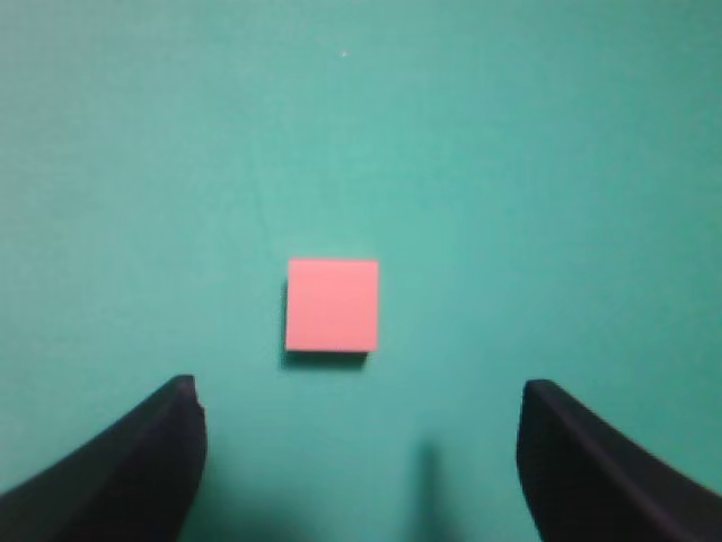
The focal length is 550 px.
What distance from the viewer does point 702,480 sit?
0.22 meters

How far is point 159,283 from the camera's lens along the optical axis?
0.22 meters

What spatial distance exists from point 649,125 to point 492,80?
68 mm

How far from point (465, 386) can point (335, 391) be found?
0.167ft

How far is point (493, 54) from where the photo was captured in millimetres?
234

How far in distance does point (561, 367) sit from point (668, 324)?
0.157 ft

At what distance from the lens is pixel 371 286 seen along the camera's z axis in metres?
0.18

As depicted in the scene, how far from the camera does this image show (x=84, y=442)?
211mm

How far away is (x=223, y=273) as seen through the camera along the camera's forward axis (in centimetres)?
22.1

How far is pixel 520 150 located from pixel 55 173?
18.8 centimetres

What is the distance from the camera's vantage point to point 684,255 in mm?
230

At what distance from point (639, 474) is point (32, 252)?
8.69 inches

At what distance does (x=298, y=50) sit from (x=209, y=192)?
2.75 inches

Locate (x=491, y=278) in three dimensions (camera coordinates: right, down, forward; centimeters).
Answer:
(5.2, 1.1, 22.6)

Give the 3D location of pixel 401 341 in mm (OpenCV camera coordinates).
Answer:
(15, 36, 216)

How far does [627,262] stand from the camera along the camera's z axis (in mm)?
229

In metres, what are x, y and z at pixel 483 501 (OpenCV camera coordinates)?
(0.045, 0.095, 0.210)

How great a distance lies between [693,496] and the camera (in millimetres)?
75
